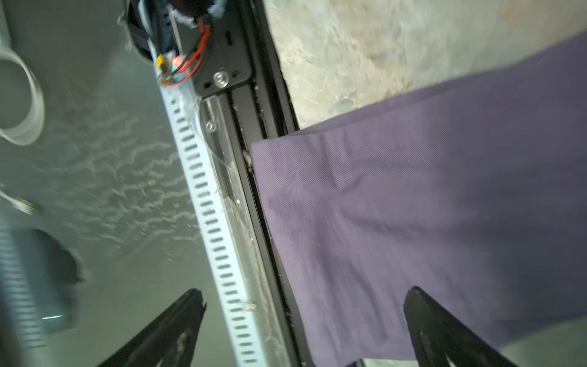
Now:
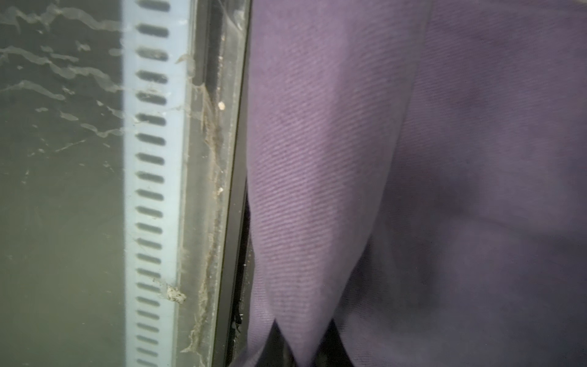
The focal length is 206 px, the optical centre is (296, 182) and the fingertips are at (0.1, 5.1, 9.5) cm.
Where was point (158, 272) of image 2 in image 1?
[238, 298]
